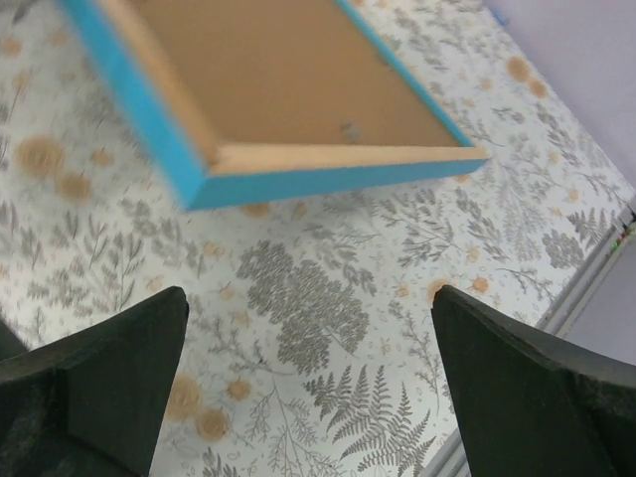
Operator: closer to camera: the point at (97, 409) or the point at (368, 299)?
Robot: The point at (97, 409).
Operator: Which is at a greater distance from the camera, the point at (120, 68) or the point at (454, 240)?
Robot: The point at (454, 240).
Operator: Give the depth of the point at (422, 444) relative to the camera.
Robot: Around 452 millimeters.
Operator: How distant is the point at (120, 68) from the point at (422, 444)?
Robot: Around 446 millimeters.
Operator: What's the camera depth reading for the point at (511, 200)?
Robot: Around 559 millimeters.
